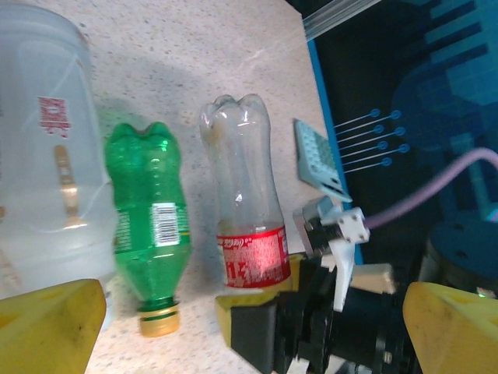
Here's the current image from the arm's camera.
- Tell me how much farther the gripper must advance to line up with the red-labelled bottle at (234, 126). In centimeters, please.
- 17.5 cm.
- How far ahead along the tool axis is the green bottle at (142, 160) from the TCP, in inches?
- That'd be 5.6 in.
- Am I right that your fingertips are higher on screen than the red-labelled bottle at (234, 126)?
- No.
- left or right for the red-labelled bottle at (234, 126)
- Hmm, left.
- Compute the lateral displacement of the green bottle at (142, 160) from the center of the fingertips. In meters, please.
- 0.083 m to the left, approximately.
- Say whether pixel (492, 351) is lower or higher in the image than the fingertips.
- In the image, pixel (492, 351) appears lower than the fingertips.
